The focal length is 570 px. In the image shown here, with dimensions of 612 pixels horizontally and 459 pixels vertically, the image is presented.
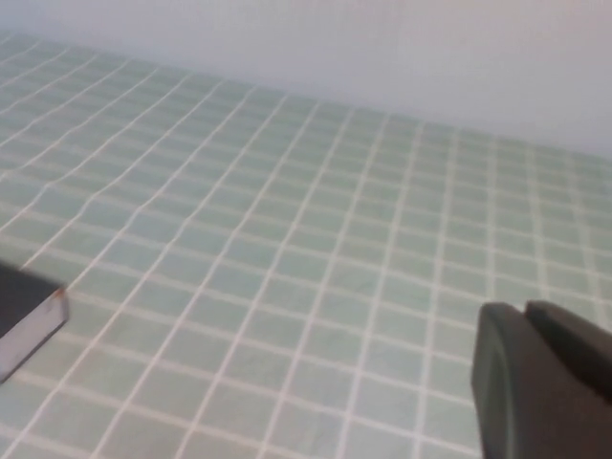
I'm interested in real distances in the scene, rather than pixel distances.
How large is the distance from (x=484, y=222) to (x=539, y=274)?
0.09 meters

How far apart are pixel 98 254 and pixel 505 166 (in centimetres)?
48.9

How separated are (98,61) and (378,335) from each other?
619 millimetres

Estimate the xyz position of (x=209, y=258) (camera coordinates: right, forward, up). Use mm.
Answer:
(-78, 509, -20)

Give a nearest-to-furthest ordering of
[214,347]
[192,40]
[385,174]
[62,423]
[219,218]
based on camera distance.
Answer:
[62,423], [214,347], [219,218], [385,174], [192,40]

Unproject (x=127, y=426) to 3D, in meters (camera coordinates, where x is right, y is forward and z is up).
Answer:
(-0.107, 0.365, -0.120)

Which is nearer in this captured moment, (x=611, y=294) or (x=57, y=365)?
(x=57, y=365)

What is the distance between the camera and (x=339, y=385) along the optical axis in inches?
16.10

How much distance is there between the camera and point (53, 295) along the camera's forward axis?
406 millimetres

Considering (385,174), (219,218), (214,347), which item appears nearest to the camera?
(214,347)

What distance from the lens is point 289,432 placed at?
374mm

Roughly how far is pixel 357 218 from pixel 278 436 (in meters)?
0.27

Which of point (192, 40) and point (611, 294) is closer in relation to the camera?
point (611, 294)

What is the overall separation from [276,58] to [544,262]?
1.454 feet

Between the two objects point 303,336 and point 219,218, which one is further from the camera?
point 219,218

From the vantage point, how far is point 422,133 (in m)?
0.77

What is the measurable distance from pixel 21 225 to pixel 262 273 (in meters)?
0.22

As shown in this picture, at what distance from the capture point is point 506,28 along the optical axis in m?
0.71

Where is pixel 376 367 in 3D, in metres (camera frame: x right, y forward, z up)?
(0.058, 0.427, -0.098)

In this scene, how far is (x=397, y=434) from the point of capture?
1.252 ft

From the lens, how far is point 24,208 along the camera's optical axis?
0.54m

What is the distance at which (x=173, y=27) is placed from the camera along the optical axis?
2.635ft

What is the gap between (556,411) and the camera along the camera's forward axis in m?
0.07
